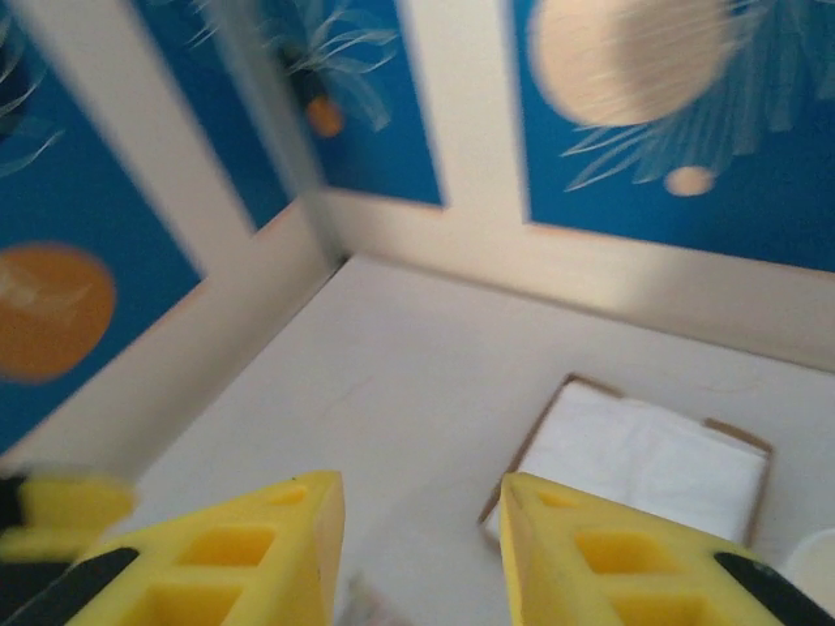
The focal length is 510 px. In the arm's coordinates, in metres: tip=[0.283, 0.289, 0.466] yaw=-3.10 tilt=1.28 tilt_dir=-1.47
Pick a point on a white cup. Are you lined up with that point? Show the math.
White cup: at (810, 566)
Going straight down, the gripper lands: below the picture
Gap right in the picture ≈ 0.176 m
Gap up in the picture ≈ 0.068 m
Picture right, in the arm's axes = (cos(yaw), sin(yaw)) = (cos(-3.10), sin(-3.10)) = (-0.999, -0.042)
Picture up, in the arm's axes = (-sin(yaw), cos(yaw)) = (0.042, -0.999)
Move = gap right * picture right + gap up * picture up = 0.176 * (-0.999, -0.042) + 0.068 * (0.042, -0.999) = (-0.173, -0.075) m
New position = tip + move = (0.283, 0.289) + (-0.173, -0.075) = (0.110, 0.214) m
Length of the move = sqrt((-0.173)^2 + (-0.075)^2) = 0.189 m
Lined up (within 0.02 m)? 0.189 >= 0.02, so no
